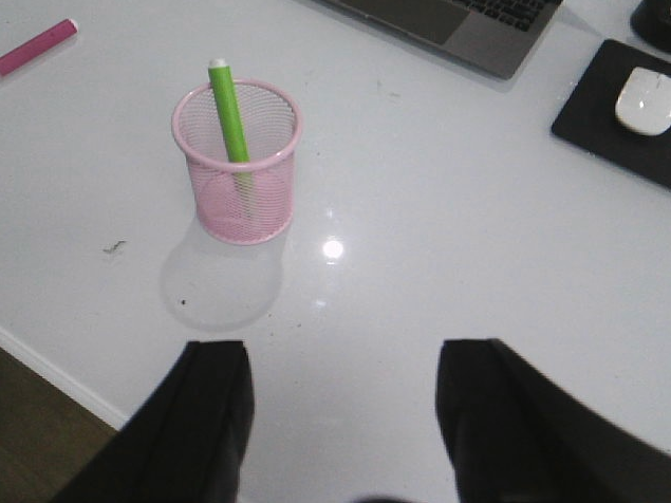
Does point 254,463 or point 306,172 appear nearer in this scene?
point 254,463

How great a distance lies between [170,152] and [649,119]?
0.464 meters

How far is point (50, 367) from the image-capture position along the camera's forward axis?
360 mm

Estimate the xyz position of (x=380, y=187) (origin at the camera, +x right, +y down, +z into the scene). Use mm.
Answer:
(41, -58, 468)

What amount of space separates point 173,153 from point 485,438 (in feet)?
1.430

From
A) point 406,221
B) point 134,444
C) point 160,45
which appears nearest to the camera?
point 134,444

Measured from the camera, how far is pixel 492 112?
534 millimetres

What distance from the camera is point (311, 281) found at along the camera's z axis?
0.411 metres

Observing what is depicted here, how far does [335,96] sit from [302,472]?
354mm

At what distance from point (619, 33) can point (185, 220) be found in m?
0.561

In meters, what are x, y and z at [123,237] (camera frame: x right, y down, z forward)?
(-0.171, -0.012, 0.418)

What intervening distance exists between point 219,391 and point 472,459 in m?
0.046

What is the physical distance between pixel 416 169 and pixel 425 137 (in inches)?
1.69

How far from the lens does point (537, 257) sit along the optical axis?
44.2 centimetres

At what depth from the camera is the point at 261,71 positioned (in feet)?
1.765

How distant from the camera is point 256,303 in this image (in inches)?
15.64

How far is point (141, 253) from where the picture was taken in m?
0.412

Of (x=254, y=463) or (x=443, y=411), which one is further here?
(x=254, y=463)

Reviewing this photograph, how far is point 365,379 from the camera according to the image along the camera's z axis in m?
0.373

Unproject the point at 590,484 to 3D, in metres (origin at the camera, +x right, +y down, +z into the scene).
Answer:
(0.034, 0.031, 0.070)

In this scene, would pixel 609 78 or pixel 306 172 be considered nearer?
pixel 306 172

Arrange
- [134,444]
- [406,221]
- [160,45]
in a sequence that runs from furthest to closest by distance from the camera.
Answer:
[160,45]
[406,221]
[134,444]

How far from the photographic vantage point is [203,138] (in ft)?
1.305
